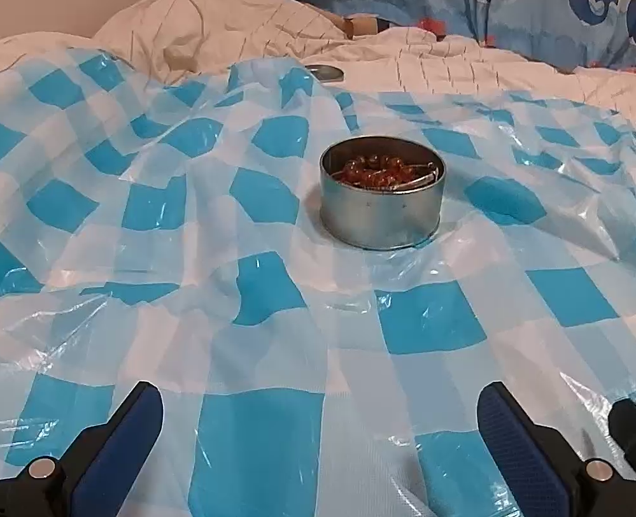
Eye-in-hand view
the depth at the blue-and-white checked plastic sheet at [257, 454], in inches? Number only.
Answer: 5.2
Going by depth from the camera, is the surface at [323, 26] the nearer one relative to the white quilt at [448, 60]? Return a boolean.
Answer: False
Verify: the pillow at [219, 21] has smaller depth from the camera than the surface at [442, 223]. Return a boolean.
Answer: False
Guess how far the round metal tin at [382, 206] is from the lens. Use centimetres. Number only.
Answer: 26.3
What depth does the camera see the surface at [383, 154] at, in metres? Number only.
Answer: 0.334
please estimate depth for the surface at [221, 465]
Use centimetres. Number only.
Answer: 13.4
